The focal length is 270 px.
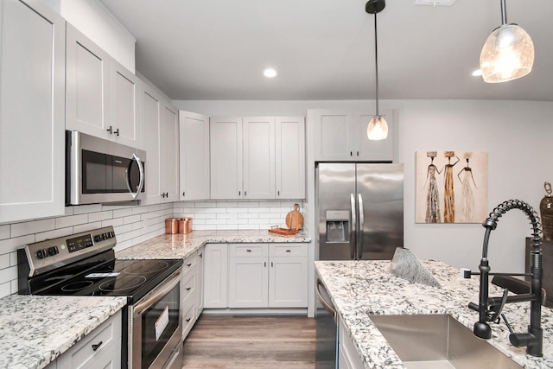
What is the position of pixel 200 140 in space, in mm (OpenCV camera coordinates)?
(-922, -537, 3305)

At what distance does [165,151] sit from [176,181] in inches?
16.4

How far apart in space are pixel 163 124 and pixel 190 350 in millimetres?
2137

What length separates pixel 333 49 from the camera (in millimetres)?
2275

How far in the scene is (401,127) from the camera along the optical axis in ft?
11.8

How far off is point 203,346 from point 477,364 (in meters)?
2.22

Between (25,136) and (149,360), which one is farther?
(149,360)

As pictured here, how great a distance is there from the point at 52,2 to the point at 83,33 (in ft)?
0.61

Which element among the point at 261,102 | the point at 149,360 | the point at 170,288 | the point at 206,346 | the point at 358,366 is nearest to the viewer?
the point at 358,366

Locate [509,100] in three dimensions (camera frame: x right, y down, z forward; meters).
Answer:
(3.08, -1.11, 3.58)

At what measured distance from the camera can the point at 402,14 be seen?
71.2 inches

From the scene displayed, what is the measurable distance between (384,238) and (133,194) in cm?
242

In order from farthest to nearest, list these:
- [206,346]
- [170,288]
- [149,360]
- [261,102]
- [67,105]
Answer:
1. [261,102]
2. [206,346]
3. [170,288]
4. [149,360]
5. [67,105]

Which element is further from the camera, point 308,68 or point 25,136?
point 308,68

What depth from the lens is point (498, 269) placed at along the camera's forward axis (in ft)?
11.6

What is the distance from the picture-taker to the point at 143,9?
1.75m

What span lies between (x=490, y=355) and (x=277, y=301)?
2.37 metres

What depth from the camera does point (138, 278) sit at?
1679mm

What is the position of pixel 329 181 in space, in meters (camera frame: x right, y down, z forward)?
(0.57, -0.03, 2.90)

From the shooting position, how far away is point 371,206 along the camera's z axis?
2.89 m

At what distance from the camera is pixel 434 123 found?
3584 mm

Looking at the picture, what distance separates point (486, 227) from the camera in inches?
34.0
